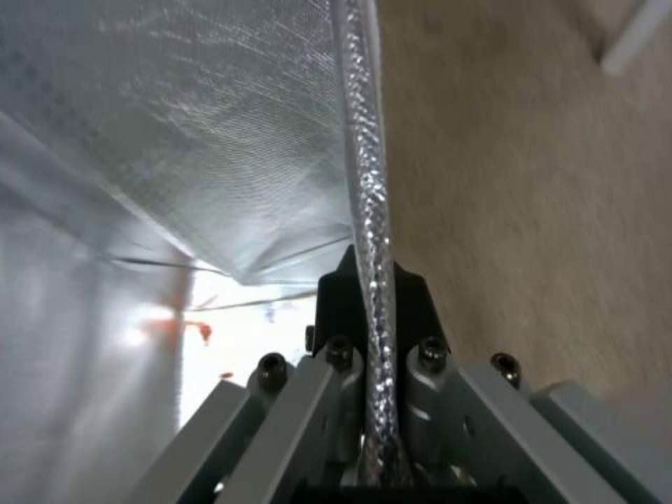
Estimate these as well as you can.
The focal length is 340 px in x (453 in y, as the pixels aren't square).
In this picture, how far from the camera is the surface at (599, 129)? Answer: 47.3 centimeters.
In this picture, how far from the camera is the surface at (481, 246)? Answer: 39.1 centimeters.
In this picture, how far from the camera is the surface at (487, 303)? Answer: 36.5 centimeters.
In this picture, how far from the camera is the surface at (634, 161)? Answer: 45.4 centimeters.
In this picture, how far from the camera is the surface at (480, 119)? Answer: 46.6 centimeters.
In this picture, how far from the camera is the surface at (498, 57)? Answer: 51.7 centimeters.
